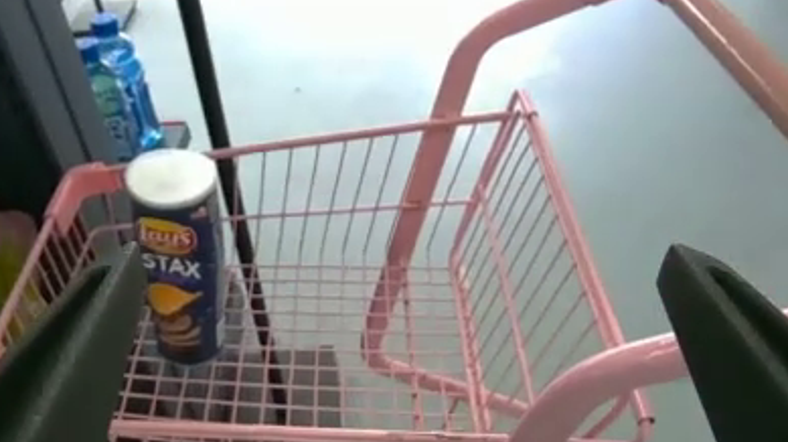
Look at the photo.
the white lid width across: 3 inches
